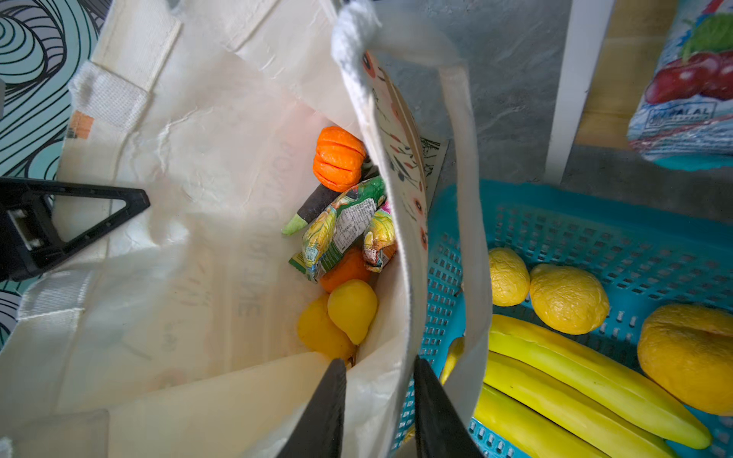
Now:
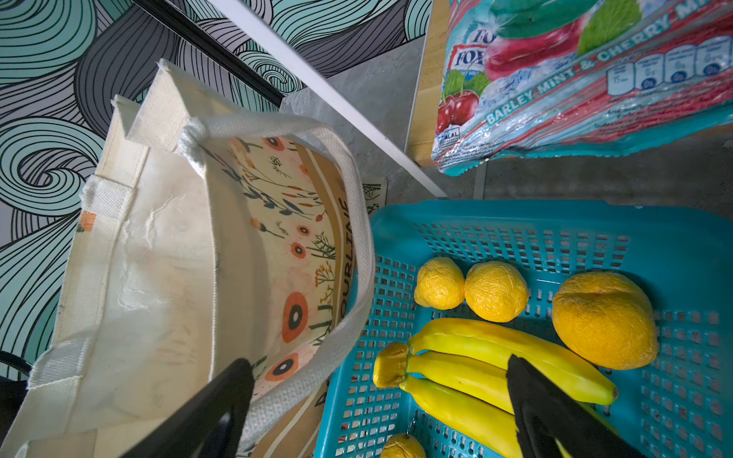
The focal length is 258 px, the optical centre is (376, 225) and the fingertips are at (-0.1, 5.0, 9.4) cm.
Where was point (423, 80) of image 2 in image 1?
[614, 24]
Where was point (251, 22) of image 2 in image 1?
out of view
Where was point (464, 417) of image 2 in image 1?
[511, 423]
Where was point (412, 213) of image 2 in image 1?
[500, 194]
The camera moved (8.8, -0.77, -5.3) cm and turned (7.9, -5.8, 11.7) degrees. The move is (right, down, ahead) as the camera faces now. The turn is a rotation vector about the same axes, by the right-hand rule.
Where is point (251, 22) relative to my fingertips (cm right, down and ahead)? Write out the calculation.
In image 1: out of view, so can't triangulate
Depth by eye ≈ 10.7 cm
Right of the camera ≈ -5.2 cm
Down from the camera ≈ -7.9 cm
From the fingertips = (right, down, depth) − fingertips = (-5.2, -7.9, 10.7) − (-0.1, 5.0, 9.4) = (-5.1, -12.9, 1.3) cm
If I closed now, would that point be between the fingertips? no
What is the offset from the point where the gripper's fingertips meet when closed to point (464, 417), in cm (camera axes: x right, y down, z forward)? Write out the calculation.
In image 1: (511, 423)
Lens distortion: small
Corrected for the turn = (511, 423) rotated by (-7.9, 5.8, -11.7) degrees = (617, 462)
Shift in x = 617 − 464 = 153 px
Pixels from centre = 617 − 376 = 241 px
Depth = (focal length × move right − pixels from centre × move ahead) ÷ shift = (258 × 8.8 − 241 × (-5.3)) ÷ 153 = (2270.4 − (-1277.3)) ÷ 153 = 3547.7 ÷ 153 = 23.2 cm
Right of the camera ≈ 7.9 cm
Down from the camera ≈ 16.2 cm
From the fingertips = (right, down, depth) − fingertips = (7.9, 16.2, 23.2) − (-0.1, 5.0, 9.4) = (8.0, 11.2, 13.8) cm
If I closed now, would that point be between the fingertips? no
